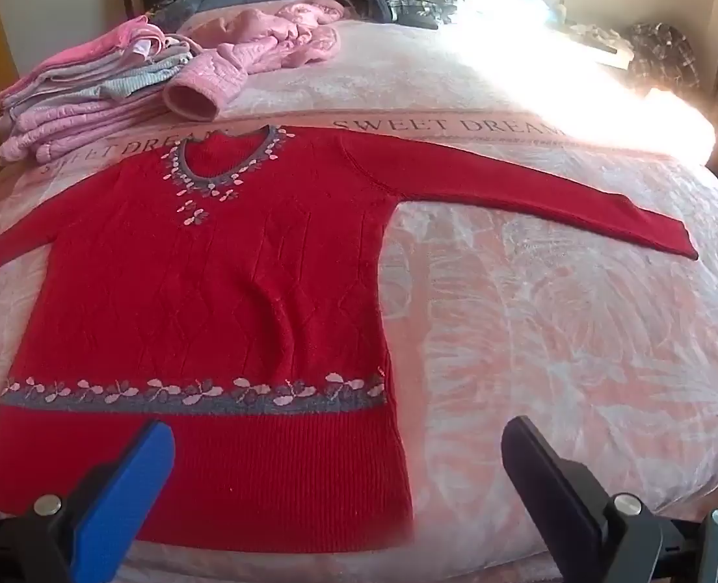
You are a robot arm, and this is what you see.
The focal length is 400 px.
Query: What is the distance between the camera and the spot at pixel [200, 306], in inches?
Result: Depth: 14.0 in.
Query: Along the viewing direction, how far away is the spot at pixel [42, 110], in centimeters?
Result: Roughly 54.4 cm.
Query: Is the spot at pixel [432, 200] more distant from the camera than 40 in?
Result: no
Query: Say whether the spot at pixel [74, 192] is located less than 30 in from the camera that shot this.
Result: yes
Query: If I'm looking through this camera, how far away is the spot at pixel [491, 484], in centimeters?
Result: Estimated at 24.9 cm.
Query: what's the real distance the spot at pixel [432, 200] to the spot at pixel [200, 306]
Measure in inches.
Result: I get 11.5 in.
